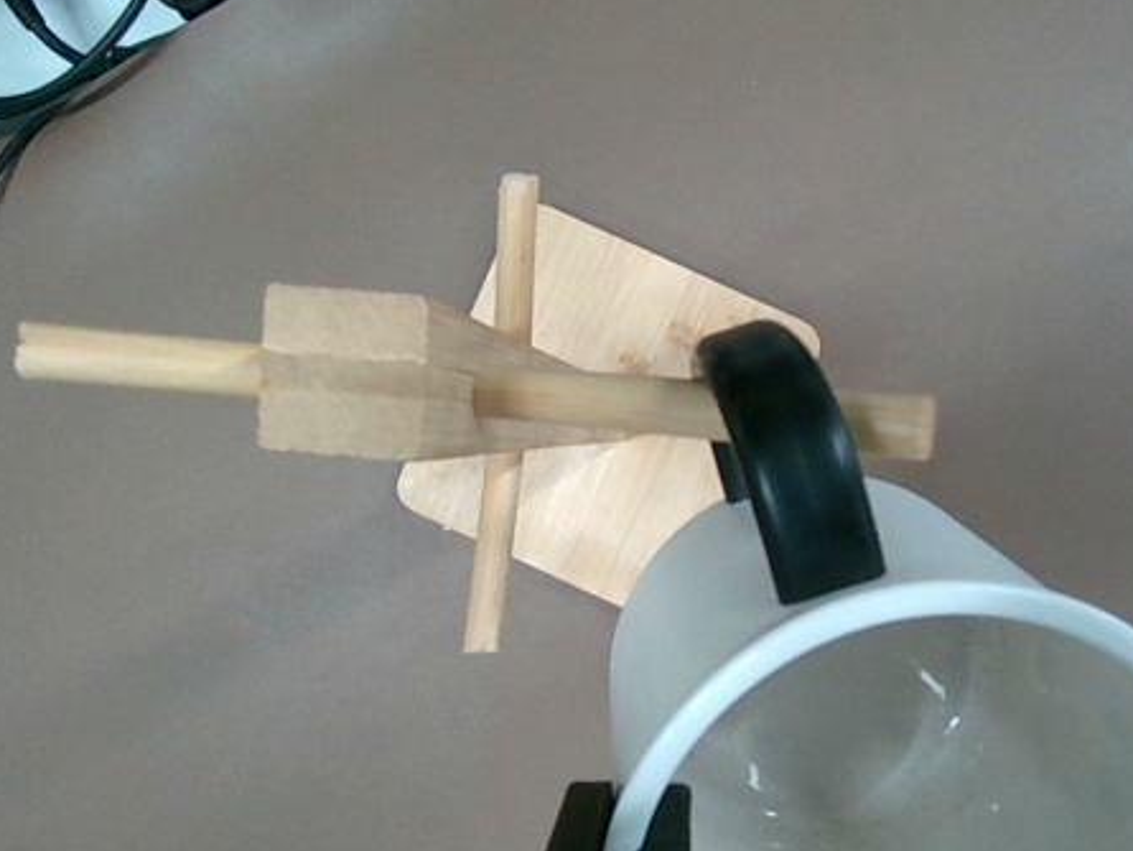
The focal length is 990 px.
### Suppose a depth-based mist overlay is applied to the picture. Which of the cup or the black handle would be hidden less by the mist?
the black handle

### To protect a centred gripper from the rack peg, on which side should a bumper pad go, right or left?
right

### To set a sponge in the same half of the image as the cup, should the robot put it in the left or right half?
right

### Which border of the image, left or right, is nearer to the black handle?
right

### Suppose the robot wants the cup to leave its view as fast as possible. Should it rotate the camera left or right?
left

